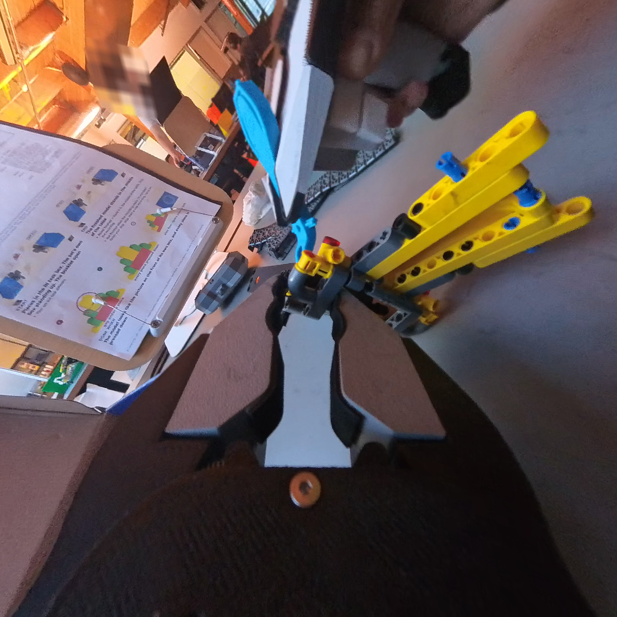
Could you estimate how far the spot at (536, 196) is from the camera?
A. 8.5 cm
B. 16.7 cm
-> A
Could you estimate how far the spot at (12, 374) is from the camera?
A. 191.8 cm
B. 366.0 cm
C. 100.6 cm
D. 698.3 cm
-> B
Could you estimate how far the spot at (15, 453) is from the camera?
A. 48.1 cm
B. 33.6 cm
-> B
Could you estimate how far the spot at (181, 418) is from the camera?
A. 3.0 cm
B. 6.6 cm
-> B
